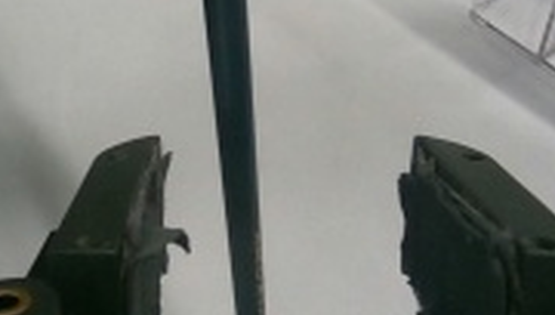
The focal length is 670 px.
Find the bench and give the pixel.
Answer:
(38, 26)

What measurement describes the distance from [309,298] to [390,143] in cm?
7.5

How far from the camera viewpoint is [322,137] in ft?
0.903

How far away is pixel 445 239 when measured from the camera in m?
0.092

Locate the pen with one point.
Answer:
(235,118)

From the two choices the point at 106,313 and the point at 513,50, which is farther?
the point at 513,50

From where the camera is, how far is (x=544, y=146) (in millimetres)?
265

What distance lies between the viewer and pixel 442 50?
30.3 centimetres

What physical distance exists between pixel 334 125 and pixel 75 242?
0.694 feet

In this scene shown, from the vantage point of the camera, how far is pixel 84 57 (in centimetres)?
31.6

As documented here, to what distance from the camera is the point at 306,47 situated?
31.0 centimetres

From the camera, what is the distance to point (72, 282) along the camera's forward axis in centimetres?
7.3

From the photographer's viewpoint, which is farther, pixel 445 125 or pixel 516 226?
pixel 445 125

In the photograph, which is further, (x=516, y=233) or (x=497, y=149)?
(x=497, y=149)

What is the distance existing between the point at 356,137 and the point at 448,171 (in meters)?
0.179

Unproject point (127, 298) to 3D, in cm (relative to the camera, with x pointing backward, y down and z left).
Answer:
(-7.4, 1.6, 1.7)

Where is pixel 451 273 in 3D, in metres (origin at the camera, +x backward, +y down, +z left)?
(-0.090, 0.015, -0.023)

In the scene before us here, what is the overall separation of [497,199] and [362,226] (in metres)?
0.161

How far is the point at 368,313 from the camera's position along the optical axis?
22.5 cm
